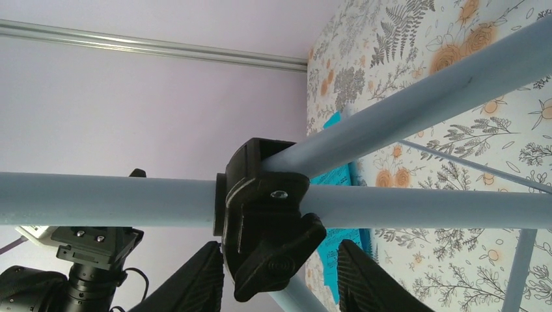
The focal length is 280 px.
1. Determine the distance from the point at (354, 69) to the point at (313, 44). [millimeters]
278 mm
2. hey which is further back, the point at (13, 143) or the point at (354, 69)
the point at (13, 143)
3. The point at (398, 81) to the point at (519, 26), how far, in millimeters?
156 mm
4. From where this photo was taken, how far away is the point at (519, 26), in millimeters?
228 mm
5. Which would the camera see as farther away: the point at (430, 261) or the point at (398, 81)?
the point at (398, 81)
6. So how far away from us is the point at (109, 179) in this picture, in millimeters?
105 mm
